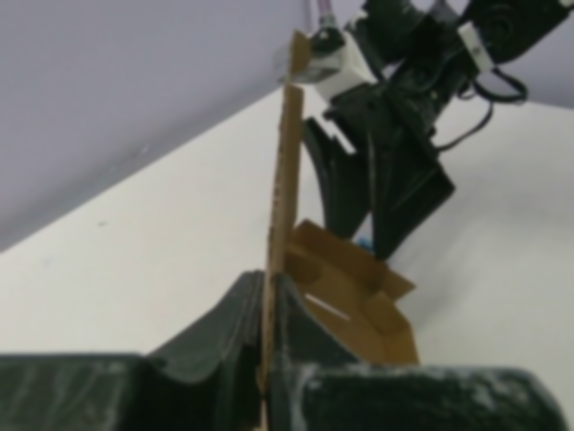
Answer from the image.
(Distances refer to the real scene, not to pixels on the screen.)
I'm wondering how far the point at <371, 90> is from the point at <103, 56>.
49.2 centimeters
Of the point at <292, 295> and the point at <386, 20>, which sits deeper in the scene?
the point at <386, 20>
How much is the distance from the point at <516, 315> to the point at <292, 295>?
35.4 centimeters
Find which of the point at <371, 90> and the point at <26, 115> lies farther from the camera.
the point at <26, 115>
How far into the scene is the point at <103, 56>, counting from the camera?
64.8 centimeters
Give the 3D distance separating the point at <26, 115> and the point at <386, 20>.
49.5 centimeters
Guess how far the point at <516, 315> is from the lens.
39.5 centimeters
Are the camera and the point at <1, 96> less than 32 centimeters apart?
no
